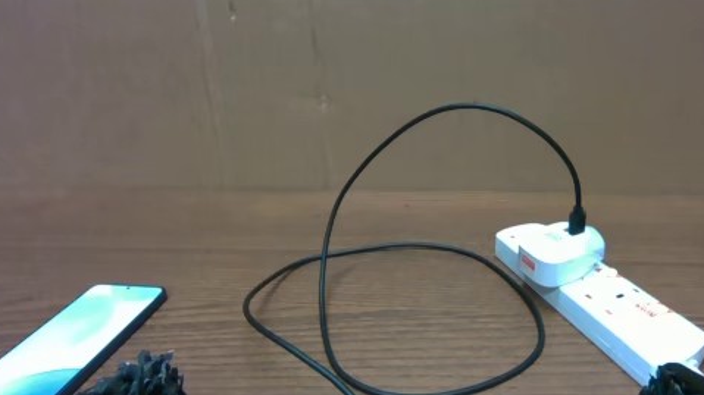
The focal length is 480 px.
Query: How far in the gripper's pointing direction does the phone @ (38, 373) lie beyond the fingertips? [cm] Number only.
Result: 18.6
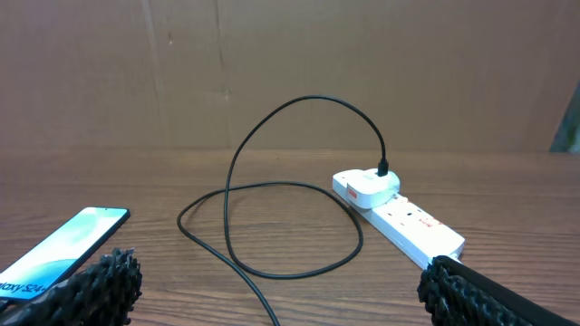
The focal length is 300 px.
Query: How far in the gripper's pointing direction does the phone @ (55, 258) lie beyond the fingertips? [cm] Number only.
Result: 19.1
